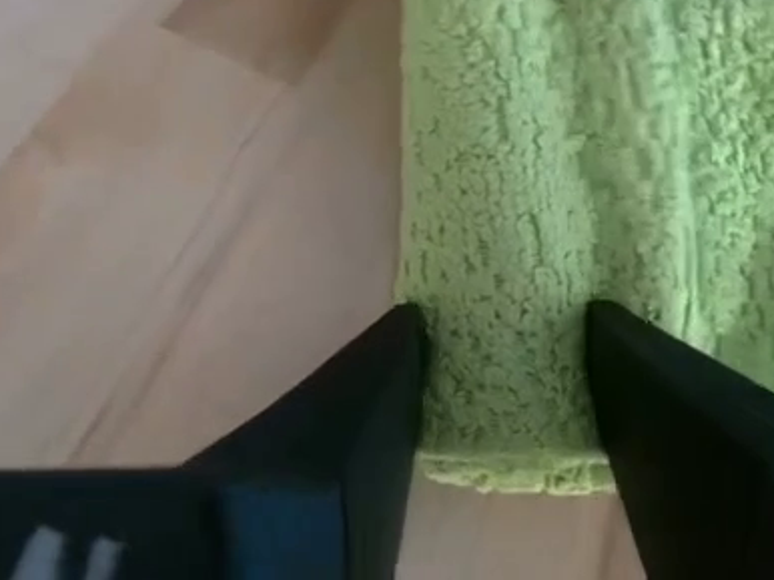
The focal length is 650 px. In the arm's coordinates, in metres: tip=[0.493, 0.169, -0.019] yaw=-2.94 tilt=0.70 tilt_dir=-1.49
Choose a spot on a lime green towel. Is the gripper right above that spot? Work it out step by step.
Lime green towel: at (664, 165)
Where the gripper would land: (502, 332)
Error right in the picture ≈ 0.026 m
Error up in the picture ≈ 0.026 m
Picture right, in the arm's axes = (cos(yaw), sin(yaw)) = (cos(-2.94), sin(-2.94)) = (-0.980, -0.200)
Picture up, in the arm's axes = (-sin(yaw), cos(yaw)) = (0.200, -0.980)
Move = error right × picture right + error up × picture up = 0.026 × (-0.980, -0.200) + 0.026 × (0.200, -0.980) = (-0.020, -0.031) m
New position = tip + move = (0.493, 0.169) + (-0.020, -0.031) = (0.473, 0.138) m
Length of the move = √((-0.020)² + (-0.031)²) = 0.037 m
Lined up (within 0.02 m)? 0.037 ≥ 0.02, so no
